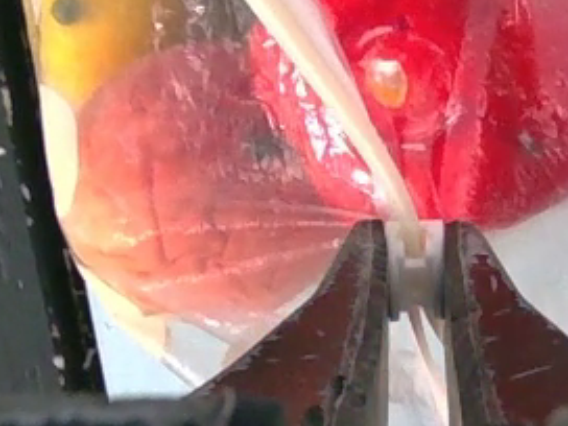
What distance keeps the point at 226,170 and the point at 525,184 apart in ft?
0.204

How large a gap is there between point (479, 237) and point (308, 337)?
0.139 feet

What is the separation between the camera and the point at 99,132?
0.192 m

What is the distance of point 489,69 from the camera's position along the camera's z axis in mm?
149

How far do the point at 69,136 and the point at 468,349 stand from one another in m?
0.123

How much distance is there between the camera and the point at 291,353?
0.091 meters

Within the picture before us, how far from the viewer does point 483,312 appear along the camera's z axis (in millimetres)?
99

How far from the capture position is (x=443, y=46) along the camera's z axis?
148mm

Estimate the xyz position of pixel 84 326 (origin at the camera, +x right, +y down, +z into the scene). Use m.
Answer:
(-0.077, 0.044, 0.379)

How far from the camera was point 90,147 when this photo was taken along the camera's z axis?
19.2 centimetres

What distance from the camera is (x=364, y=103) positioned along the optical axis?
0.148 meters

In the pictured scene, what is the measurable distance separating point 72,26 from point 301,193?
6.2cm

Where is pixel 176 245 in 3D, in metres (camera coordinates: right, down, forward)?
(-0.021, 0.006, 0.188)

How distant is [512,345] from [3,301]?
1.011ft

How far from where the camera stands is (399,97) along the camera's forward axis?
0.149 m

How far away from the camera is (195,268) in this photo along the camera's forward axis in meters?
0.188

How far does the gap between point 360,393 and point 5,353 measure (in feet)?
1.036

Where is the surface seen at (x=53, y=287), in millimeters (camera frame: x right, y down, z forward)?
(-87, 28, 369)
